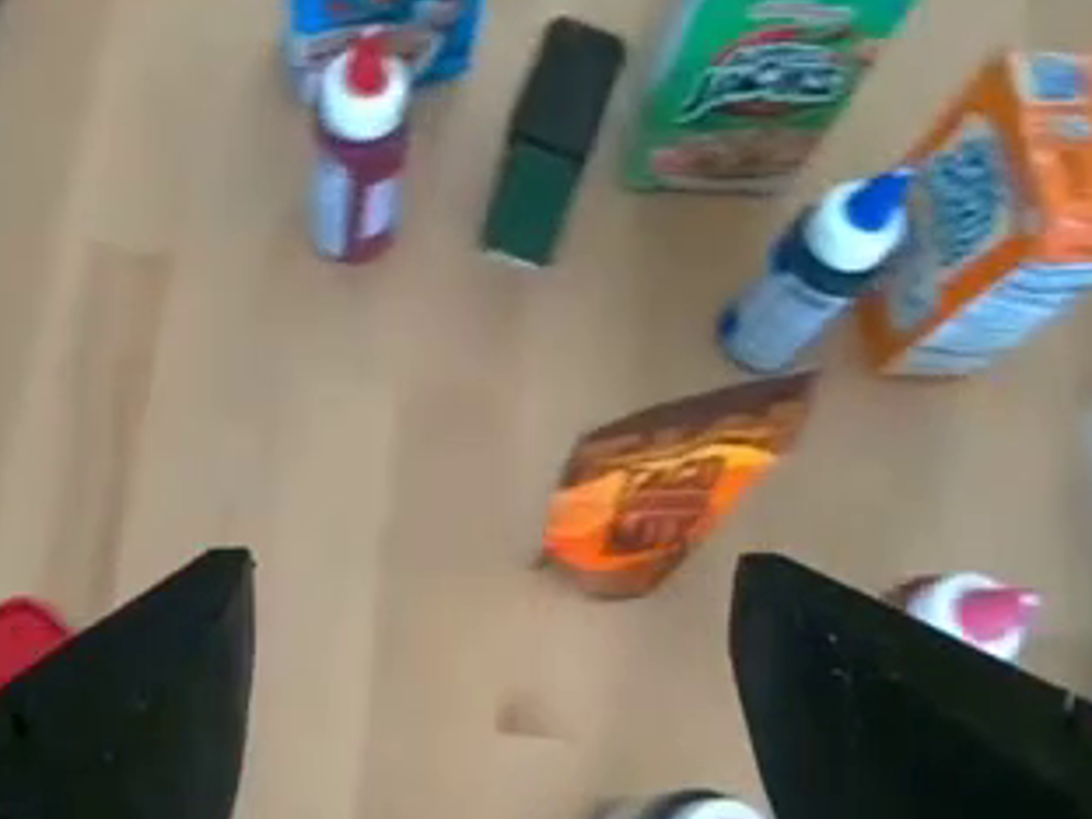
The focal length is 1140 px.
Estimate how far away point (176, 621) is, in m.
0.087
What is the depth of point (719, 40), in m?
0.401
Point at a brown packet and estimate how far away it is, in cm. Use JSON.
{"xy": [663, 467], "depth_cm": 34.7}
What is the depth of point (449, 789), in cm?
38.9
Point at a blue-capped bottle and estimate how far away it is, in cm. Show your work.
Pixel: (834, 246)
Endpoints: (785, 231), (854, 296)
Size in pixels = sqrt((854 - 785)**2 + (296 - 231)**2) = 95 px
Real size ~ 3.2 cm
Depth = focal length * real size / size in pixels = 1140 * 3.2 / 95 = 38.4 cm
